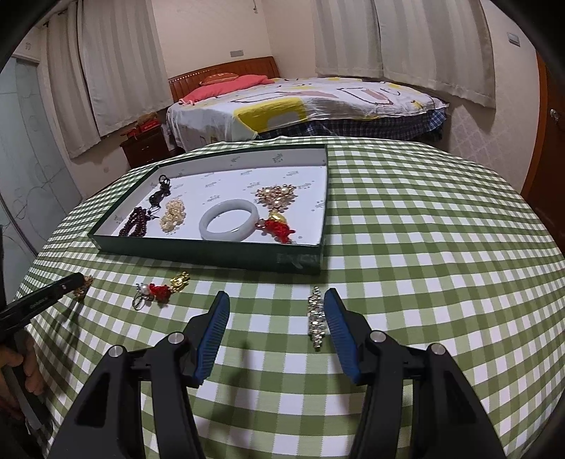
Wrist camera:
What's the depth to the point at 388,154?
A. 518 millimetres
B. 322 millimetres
B
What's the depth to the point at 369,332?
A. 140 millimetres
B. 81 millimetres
B
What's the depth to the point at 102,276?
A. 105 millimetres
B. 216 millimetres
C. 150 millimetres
B
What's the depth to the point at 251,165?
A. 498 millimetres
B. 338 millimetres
B
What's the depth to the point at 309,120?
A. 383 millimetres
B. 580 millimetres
B
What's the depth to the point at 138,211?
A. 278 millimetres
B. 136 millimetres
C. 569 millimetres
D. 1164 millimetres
A
